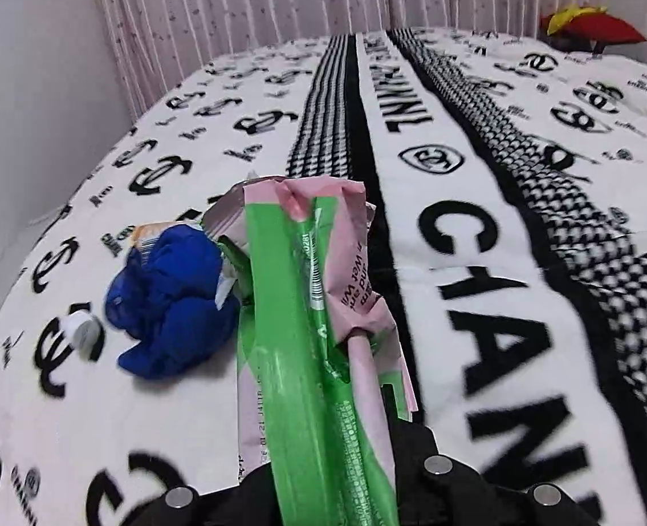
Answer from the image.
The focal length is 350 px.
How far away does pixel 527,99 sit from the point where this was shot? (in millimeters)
Approximately 505 millimeters
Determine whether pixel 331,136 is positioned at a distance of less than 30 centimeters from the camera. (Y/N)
N
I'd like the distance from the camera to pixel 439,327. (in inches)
Approximately 8.3 inches
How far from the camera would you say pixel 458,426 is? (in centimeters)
Approximately 17.0 centimeters
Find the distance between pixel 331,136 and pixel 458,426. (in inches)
Approximately 15.2 inches
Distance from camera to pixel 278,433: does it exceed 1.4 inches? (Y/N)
Y
